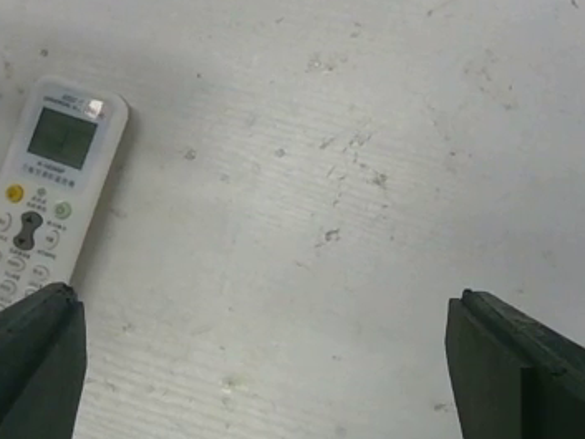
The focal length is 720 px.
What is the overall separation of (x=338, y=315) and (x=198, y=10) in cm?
16.3

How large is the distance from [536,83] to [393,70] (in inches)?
2.55

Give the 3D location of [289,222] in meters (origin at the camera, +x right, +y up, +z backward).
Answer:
(-0.002, -0.001, -0.337)

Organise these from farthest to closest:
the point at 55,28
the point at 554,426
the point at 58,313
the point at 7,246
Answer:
the point at 55,28
the point at 7,246
the point at 58,313
the point at 554,426

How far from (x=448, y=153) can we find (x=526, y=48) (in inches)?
2.37

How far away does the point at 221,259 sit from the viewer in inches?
13.35

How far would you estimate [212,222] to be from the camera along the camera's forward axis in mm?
341

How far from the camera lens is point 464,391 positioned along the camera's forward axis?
0.459 feet

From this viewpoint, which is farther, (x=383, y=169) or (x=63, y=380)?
(x=383, y=169)

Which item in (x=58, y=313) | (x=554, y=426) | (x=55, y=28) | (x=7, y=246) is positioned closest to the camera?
(x=554, y=426)

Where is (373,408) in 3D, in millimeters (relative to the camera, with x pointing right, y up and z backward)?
(36, -84, -324)

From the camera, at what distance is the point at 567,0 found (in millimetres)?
331

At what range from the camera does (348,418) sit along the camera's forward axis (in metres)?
0.325

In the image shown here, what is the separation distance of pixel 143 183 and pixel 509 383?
260 mm

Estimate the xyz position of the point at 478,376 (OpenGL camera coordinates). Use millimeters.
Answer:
(34, -28, -131)

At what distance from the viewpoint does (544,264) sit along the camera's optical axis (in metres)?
0.321

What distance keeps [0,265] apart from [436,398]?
0.207 metres

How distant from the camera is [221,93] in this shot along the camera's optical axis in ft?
1.137

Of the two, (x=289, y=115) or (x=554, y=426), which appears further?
(x=289, y=115)

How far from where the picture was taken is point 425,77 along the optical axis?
0.335 meters

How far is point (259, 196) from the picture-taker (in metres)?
0.340

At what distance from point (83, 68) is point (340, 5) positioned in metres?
0.131
